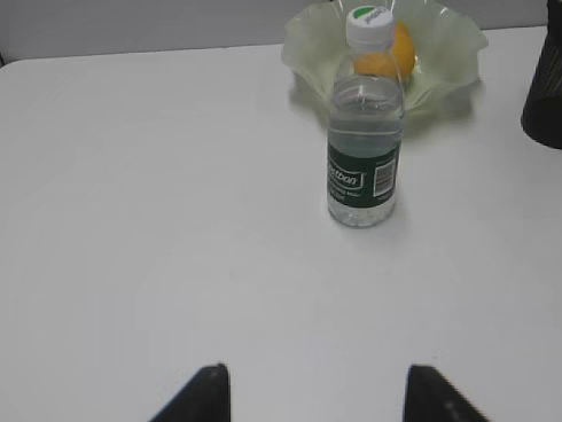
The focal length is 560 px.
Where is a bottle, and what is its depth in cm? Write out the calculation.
Location: (367, 98)
Edges: (329, 113), (402, 119)
Size in pixels = sqrt((402 - 329)**2 + (119 - 113)**2) = 73 px
Real size ~ 5.4 cm
Depth = focal length * real size / size in pixels = 560 * 5.4 / 73 = 41.4 cm
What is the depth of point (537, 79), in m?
0.531
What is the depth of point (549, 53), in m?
0.504
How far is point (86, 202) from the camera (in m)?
0.511
